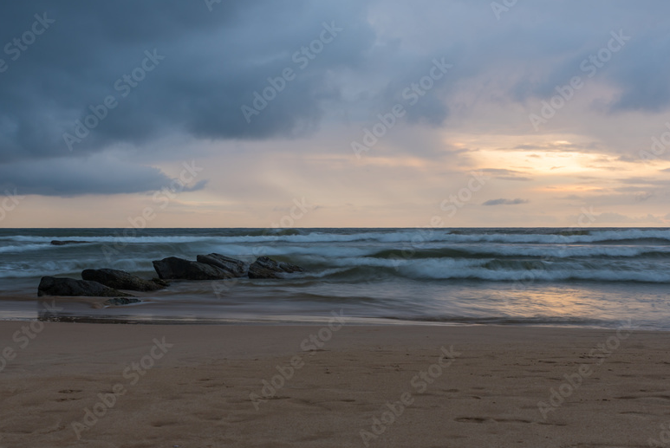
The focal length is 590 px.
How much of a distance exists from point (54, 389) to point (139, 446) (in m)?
1.84

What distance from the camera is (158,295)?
15.9 meters

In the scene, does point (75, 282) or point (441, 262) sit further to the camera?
point (441, 262)

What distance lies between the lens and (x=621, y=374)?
5661mm

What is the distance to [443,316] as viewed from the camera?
11.5 meters

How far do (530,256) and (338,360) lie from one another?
76.4ft

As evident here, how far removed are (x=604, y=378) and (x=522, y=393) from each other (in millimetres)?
1157

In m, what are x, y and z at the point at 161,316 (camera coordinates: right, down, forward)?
(-3.32, 1.79, 11.20)

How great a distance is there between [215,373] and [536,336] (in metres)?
4.97

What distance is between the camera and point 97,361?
640 cm

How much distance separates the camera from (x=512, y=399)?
467 centimetres

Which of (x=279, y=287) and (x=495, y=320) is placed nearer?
(x=495, y=320)

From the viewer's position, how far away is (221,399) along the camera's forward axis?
15.5 ft

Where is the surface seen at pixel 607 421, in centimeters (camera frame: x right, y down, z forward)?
(192, 140, 406)

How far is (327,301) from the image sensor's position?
14.0 m

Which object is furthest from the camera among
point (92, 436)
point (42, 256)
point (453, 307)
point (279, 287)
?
point (42, 256)

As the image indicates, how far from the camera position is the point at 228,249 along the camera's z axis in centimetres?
3613

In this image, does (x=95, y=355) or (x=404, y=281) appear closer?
(x=95, y=355)

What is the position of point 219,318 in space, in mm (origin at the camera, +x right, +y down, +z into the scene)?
(-2163, 1784, 10980)

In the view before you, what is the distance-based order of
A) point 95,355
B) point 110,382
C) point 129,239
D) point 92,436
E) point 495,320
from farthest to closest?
1. point 129,239
2. point 495,320
3. point 95,355
4. point 110,382
5. point 92,436

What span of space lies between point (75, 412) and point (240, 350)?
2.93 m

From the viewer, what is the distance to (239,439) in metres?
3.73

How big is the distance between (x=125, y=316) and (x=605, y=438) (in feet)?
30.8
